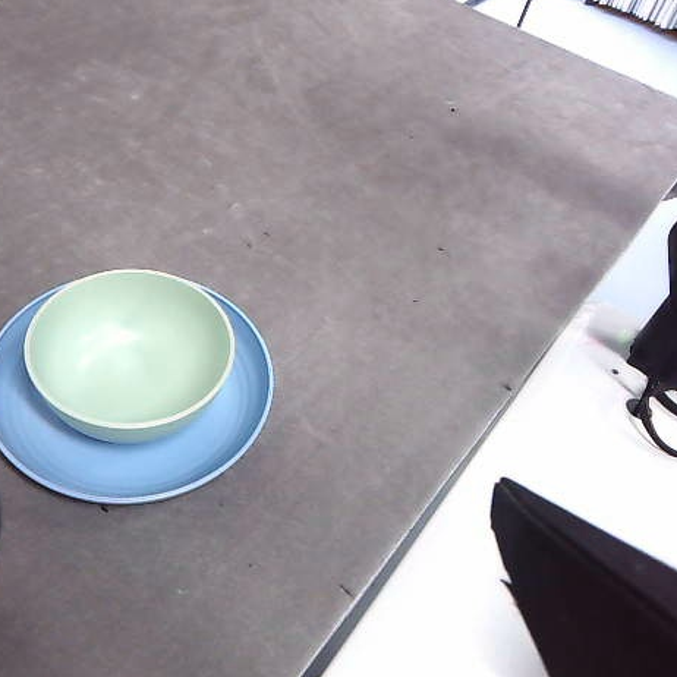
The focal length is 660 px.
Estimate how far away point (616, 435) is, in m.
0.51
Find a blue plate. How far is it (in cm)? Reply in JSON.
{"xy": [82, 468], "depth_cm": 44.0}
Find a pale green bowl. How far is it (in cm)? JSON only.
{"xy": [128, 350], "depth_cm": 50.3}
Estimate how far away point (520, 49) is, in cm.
93.3
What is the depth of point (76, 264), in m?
0.57
